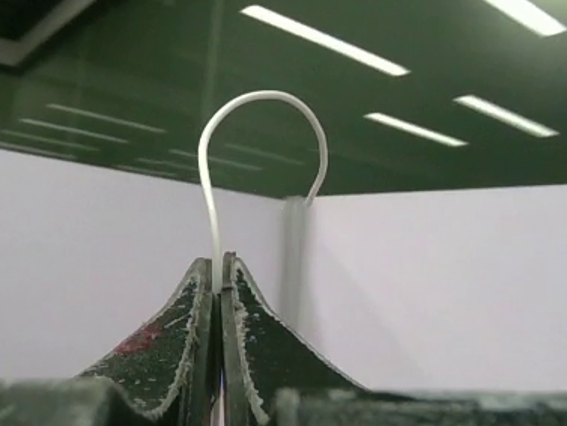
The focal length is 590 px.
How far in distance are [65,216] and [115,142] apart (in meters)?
2.403

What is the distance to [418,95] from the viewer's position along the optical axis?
240.6 cm

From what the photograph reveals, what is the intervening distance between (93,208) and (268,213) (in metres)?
0.327

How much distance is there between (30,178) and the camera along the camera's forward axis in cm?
82.7

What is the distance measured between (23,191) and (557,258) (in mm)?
711

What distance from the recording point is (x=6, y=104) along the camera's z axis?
351.6 cm

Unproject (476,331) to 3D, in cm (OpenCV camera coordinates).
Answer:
(25.3, 15.7, 80.7)

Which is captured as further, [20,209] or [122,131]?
[122,131]

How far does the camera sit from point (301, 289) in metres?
1.079

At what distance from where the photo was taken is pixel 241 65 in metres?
2.750

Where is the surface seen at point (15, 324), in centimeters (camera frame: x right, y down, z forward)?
(-37.2, 15.5, 79.4)

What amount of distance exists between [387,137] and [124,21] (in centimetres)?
157.8

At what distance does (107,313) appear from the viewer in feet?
2.887

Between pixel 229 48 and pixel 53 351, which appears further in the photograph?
pixel 229 48

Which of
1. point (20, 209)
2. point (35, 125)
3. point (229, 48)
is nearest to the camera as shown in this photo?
point (20, 209)

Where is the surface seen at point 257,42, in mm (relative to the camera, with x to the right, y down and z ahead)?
(-119, -779, 2673)

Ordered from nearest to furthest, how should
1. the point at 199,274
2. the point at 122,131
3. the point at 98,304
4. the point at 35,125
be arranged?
the point at 199,274
the point at 98,304
the point at 122,131
the point at 35,125

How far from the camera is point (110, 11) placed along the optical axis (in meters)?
3.087

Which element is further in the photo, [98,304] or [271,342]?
[98,304]

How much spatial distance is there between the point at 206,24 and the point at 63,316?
7.227ft

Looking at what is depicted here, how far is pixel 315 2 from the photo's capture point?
8.059 feet

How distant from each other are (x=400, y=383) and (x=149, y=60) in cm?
250.1

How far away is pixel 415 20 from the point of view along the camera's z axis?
229.0 centimetres
